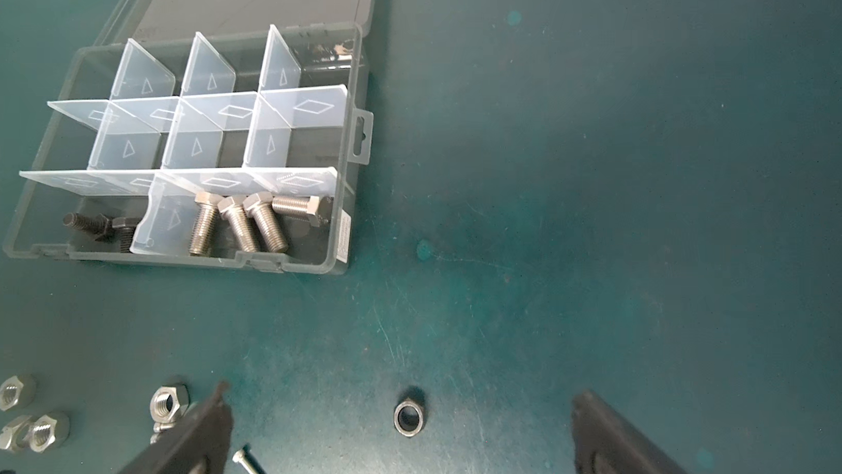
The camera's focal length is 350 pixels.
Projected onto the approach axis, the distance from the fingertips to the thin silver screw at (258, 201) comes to 20 centimetres.
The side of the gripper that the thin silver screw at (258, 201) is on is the left.
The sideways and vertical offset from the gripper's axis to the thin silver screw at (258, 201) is 11 centimetres to the left and 4 centimetres down.
